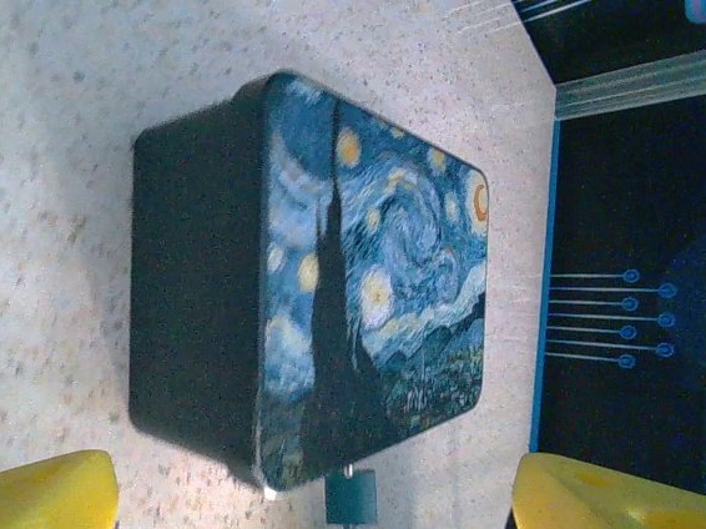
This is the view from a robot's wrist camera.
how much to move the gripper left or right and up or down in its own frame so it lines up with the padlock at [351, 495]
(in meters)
Right 0.018 meters, down 0.114 meters
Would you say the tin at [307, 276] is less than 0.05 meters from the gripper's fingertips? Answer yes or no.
No
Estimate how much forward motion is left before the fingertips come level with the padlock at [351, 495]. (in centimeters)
9.4 centimeters
